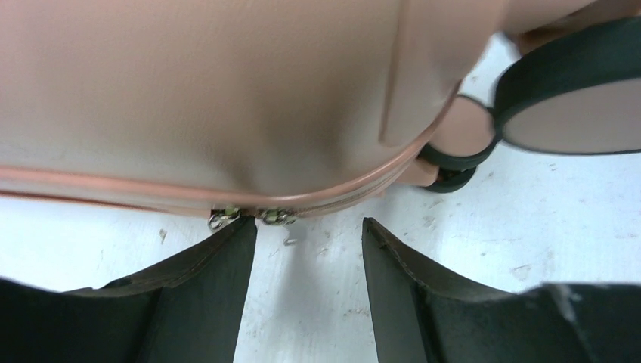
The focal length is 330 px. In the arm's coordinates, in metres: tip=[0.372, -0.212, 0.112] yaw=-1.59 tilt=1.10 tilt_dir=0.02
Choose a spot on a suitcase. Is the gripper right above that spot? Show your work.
Suitcase: pixel (212, 98)
Spot straight below the gripper: (307, 222)
Gap right in the image ~ -0.014 m
Gap up in the image ~ 0.023 m
Image right, in the arm's axes = (cos(yaw), sin(yaw)) = (cos(-1.59), sin(-1.59)) = (-0.019, -1.000)
Image up, in the arm's axes = (-sin(yaw), cos(yaw)) = (1.000, -0.019)
Move = gap right * image right + gap up * image up = -0.014 * (-0.019, -1.000) + 0.023 * (1.000, -0.019) = (0.023, 0.014) m
Goal = tip + move = (0.372, -0.212) + (0.023, 0.014) = (0.395, -0.198) m
Length of the move = sqrt(0.023**2 + 0.014**2) = 0.027 m
Lined up (within 0.02 m)? 0.027 >= 0.02, so no
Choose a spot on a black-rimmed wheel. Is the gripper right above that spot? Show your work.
Black-rimmed wheel: pixel (574, 98)
Spot straight below the gripper: (307, 222)
Gap right in the image ~ 0.073 m
Gap up in the image ~ 0.021 m
Image right, in the arm's axes = (cos(yaw), sin(yaw)) = (cos(-1.59), sin(-1.59)) = (-0.019, -1.000)
Image up, in the arm's axes = (-sin(yaw), cos(yaw)) = (1.000, -0.019)
Move = gap right * image right + gap up * image up = 0.073 * (-0.019, -1.000) + 0.021 * (1.000, -0.019) = (0.020, -0.073) m
Goal = tip + move = (0.372, -0.212) + (0.020, -0.073) = (0.392, -0.285) m
Length of the move = sqrt(0.020**2 + (-0.073)**2) = 0.076 m
Lined up (within 0.02 m)? 0.076 >= 0.02, so no
